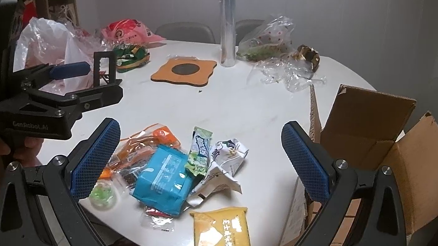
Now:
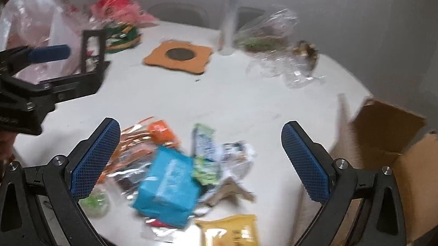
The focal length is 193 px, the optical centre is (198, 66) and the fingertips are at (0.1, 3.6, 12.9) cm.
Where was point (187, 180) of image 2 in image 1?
[181, 172]
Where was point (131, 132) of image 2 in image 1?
[138, 137]
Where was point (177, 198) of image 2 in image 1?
[171, 187]
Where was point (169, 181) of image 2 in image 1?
[164, 172]
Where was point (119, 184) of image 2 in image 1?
[125, 179]
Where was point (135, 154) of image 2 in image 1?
[140, 154]
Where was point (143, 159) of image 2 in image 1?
[147, 158]
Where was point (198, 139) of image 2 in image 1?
[195, 140]
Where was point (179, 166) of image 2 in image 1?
[175, 160]
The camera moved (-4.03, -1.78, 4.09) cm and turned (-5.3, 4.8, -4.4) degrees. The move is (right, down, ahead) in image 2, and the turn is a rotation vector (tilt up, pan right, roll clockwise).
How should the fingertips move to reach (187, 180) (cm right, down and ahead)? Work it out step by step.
Same point in image 1: (181, 172)
Lens distortion: too large to triangulate
Depth ≈ 20.3 cm
Right of the camera ≈ -1.3 cm
Down from the camera ≈ 13.8 cm
From the fingertips = (right, down, depth) - fingertips = (-1.3, 13.8, 20.3) - (0.1, 3.6, 12.9) = (-1.4, 10.2, 7.4) cm
Would the fingertips close on that exact spot? no
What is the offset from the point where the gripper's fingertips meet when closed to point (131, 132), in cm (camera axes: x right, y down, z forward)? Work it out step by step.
Same point in image 1: (138, 137)
Lens distortion: small
Corrected for the turn = (138, 137) rotated by (5.3, -4.8, 4.4) degrees = (117, 114)
Disparity in y = 114 - 132 = -18 px
Pixels from centre = 114 - 66 = 48 px
Depth = (focal length × move down - pixels from centre × move ahead) / disparity = (193 × (-1.78) - 48 × 4.09) / (-18) = (-343.54 - 196.32) / (-18) = -539.86 / (-18) = 30.0 cm
Right of the camera ≈ -11.4 cm
Down from the camera ≈ 11.3 cm
From the fingertips = (right, down, depth) - fingertips = (-11.4, 11.3, 30.0) - (0.1, 3.6, 12.9) = (-11.5, 7.7, 17.1) cm
Would the fingertips close on that exact spot? no
